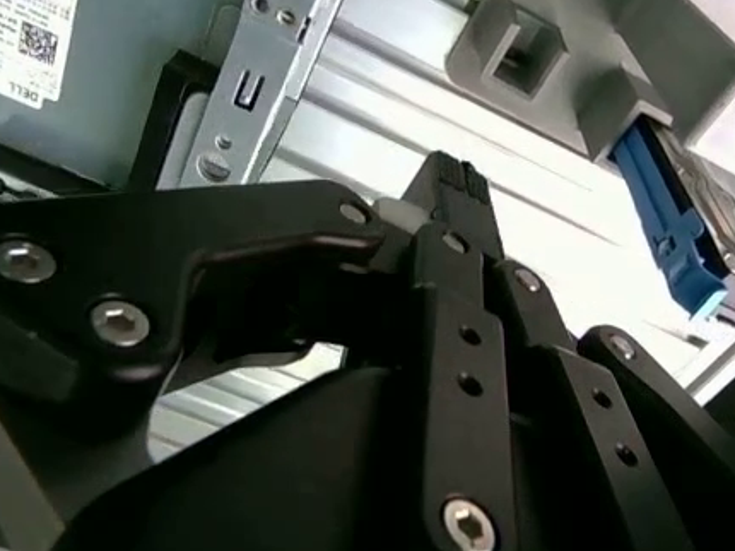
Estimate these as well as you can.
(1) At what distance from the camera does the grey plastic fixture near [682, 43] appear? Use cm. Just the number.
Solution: 24.0
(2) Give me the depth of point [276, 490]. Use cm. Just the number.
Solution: 7.0
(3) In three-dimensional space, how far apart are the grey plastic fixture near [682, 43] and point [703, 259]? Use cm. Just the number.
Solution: 8.3
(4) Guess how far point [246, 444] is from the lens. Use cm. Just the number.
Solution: 7.3
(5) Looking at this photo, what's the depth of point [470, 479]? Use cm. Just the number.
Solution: 7.1
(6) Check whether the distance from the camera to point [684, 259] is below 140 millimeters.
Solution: No
